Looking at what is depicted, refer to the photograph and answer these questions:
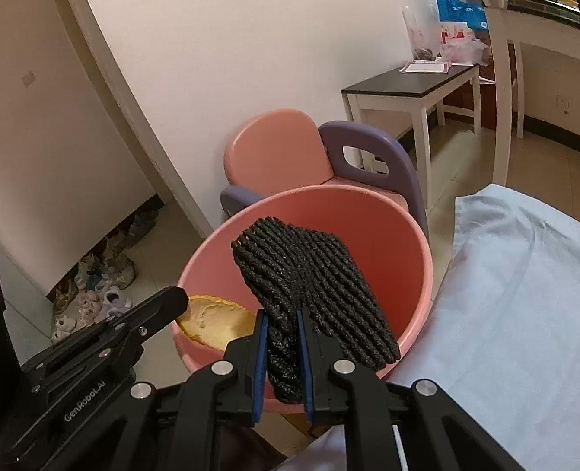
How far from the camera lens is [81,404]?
2.24 inches

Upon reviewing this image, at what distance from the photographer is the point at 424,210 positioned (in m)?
0.639

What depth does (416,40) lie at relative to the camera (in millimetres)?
997

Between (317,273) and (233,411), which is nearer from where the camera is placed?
(233,411)

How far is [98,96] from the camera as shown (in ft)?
3.833

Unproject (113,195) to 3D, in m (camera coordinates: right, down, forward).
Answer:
(-1.200, -0.289, 1.520)

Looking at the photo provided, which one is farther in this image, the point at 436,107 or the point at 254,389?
the point at 436,107

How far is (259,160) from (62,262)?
5.761ft

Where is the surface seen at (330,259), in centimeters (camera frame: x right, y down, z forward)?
(2.2, 1.3, 14.0)

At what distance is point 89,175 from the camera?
134.7 centimetres

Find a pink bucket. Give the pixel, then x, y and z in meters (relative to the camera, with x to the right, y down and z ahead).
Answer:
[428, 260], at (0.098, 0.016, 0.169)

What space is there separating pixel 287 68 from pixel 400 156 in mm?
433

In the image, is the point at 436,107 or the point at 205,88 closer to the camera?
the point at 205,88

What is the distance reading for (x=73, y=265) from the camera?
144.1 cm

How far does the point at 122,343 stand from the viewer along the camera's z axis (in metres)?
0.096

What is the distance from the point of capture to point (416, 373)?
0.141 metres

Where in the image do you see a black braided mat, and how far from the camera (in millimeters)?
(307, 277), 128 millimeters

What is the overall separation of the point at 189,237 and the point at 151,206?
65.5 cm

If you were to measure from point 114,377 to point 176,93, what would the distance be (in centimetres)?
63.8
